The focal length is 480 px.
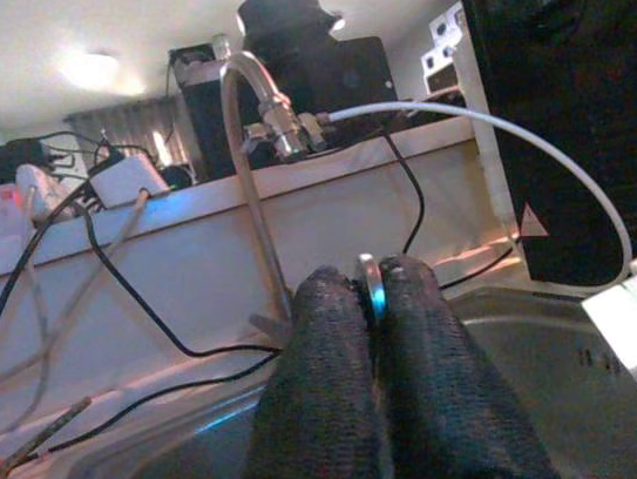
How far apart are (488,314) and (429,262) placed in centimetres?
15.0

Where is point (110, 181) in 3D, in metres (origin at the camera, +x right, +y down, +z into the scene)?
(-0.221, -0.061, 0.507)

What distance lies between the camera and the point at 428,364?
0.214ft

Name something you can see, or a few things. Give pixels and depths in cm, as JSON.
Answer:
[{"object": "shiny metal utensil", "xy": [366, 276], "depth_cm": 9.0}]

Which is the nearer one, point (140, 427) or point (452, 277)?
point (140, 427)

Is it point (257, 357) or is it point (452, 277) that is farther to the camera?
point (452, 277)

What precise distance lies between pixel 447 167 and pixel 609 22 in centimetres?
31.6

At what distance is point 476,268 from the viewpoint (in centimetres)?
70.9

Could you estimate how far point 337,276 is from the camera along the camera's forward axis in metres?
0.091

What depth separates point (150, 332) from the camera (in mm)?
547

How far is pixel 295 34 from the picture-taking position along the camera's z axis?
2.368ft

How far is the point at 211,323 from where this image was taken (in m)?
0.572

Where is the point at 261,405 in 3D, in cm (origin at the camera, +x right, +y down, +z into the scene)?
(-0.8, 2.3, 6.5)

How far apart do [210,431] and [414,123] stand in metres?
0.487

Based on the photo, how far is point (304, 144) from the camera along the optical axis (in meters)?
0.388

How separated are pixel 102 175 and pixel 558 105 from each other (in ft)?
1.578

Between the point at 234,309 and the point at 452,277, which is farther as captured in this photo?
the point at 452,277

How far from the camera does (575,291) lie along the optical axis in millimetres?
538
